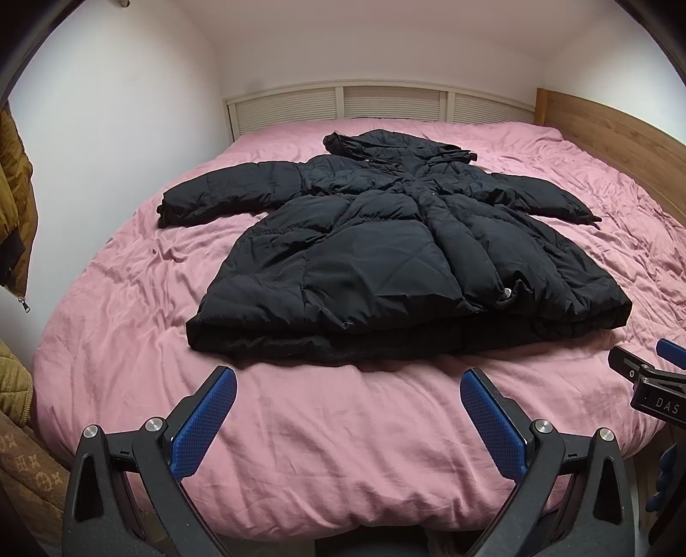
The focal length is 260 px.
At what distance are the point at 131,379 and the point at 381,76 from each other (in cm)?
197.9

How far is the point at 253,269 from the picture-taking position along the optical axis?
340 millimetres

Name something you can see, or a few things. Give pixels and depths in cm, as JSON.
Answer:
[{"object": "pink quilted bed cover", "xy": [343, 429], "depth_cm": 20.2}]

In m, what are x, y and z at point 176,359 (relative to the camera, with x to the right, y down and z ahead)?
(-0.207, 0.082, 0.265)

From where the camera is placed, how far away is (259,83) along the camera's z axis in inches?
53.61

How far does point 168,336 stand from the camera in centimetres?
29.2

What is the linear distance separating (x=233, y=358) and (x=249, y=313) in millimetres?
62

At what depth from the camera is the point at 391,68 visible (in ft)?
4.234

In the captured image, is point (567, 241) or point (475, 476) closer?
point (475, 476)

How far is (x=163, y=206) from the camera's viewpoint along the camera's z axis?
482 millimetres

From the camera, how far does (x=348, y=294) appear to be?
0.848 feet

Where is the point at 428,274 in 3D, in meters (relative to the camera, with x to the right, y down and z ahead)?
(0.079, -0.017, 0.251)

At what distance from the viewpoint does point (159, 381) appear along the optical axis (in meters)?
0.236

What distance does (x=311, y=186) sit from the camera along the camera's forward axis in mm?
510

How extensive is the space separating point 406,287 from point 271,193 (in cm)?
40.2

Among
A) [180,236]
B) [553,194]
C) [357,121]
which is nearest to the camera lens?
[180,236]

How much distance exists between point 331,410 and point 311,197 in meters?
0.350

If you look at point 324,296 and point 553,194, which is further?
point 553,194
